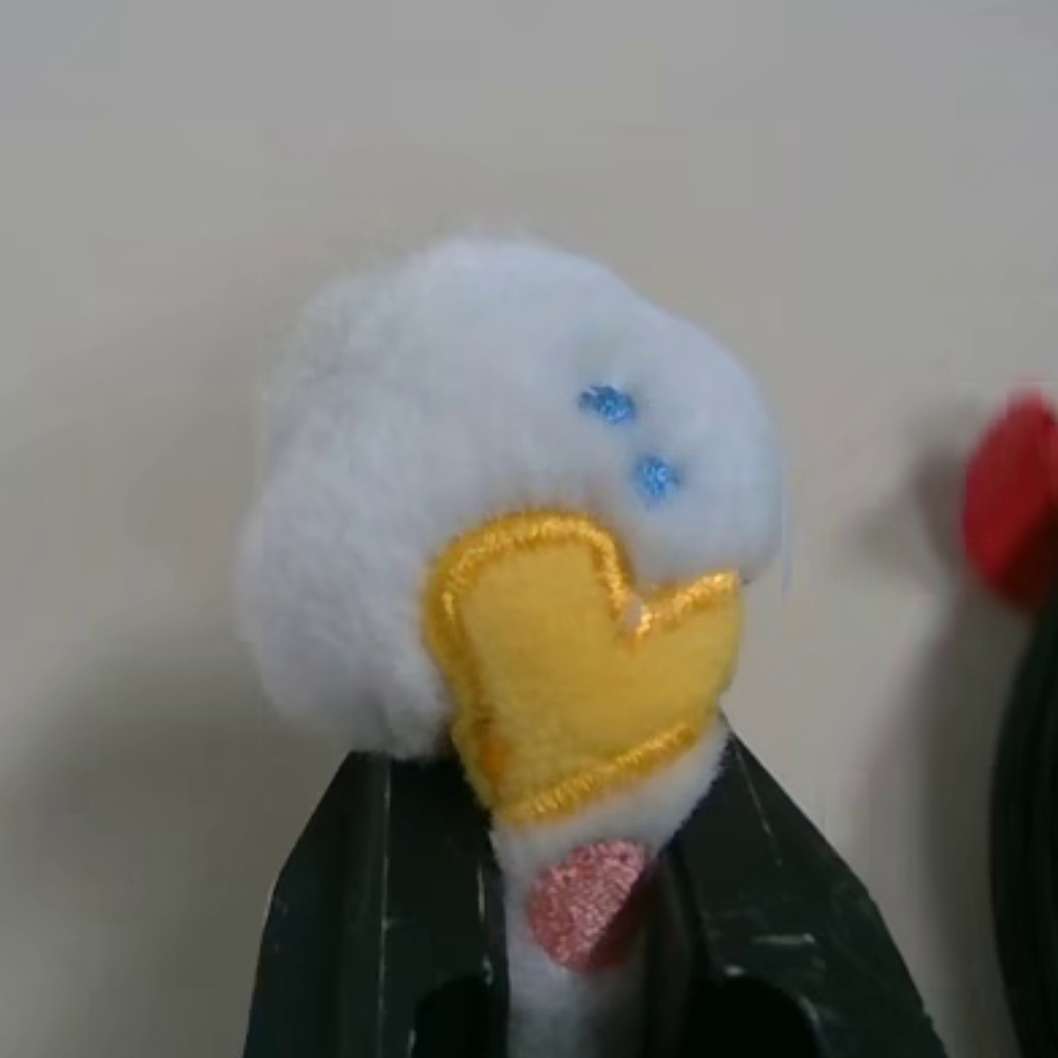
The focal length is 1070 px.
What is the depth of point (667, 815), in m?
0.070
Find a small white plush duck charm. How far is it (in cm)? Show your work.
Location: (518, 518)
Opposite edges: (241, 608), (724, 742)
Span in the image = sqrt((724 - 241)^2 + (742 - 608)^2) = 501 px
True span ≈ 3.5 cm
Distance = focal length * true span / span in the image = 1070 * 3.5 / 501 = 7.5 cm
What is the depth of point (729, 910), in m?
0.065
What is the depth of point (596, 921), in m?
0.069
